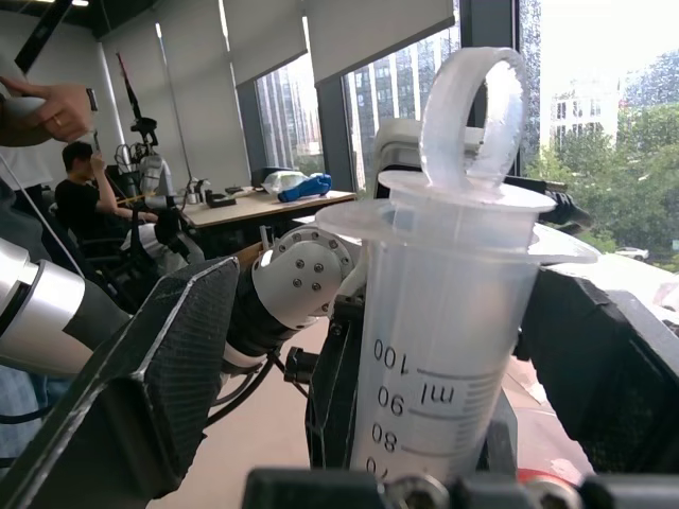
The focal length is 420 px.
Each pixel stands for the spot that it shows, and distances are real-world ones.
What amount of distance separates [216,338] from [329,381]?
0.119 feet

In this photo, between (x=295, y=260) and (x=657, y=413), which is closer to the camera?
(x=657, y=413)

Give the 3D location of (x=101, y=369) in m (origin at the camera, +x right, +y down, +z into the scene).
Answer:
(-0.034, 0.017, 0.061)

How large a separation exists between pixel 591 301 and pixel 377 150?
0.107 m

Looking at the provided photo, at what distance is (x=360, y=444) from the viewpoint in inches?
3.84

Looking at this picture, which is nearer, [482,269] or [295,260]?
[482,269]

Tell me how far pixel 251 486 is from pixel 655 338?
0.202ft

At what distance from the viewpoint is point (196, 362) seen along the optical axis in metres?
0.076

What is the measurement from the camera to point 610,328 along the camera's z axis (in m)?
0.068

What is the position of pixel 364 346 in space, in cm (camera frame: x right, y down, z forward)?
(0.7, 2.1, 9.5)

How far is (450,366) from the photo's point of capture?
8.3 cm

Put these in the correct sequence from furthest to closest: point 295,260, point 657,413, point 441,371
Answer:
point 295,260 → point 441,371 → point 657,413

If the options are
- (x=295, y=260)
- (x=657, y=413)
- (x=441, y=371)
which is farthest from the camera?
(x=295, y=260)

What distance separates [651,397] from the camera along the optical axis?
0.200ft

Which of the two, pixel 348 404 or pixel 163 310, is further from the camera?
pixel 348 404

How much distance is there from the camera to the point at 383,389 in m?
0.090

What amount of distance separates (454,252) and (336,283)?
0.172m

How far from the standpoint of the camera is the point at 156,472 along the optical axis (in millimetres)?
67

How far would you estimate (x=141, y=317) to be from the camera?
0.229 ft

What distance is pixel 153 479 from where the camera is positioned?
2.64 inches

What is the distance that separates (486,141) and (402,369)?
0.049 meters

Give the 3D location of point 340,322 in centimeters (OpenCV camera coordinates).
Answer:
(0.2, 2.2, 13.5)
